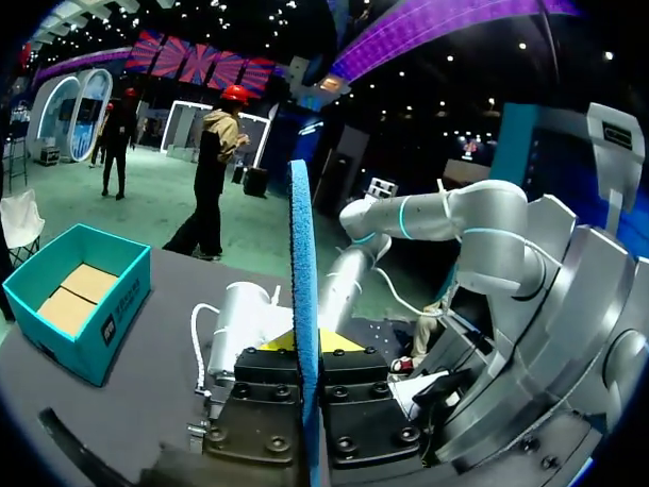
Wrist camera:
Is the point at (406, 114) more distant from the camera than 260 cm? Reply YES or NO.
YES
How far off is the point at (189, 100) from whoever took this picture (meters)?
5.036 m
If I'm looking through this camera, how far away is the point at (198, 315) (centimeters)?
52.4 cm
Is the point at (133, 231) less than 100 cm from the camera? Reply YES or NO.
NO
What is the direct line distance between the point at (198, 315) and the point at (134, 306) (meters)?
0.186 m
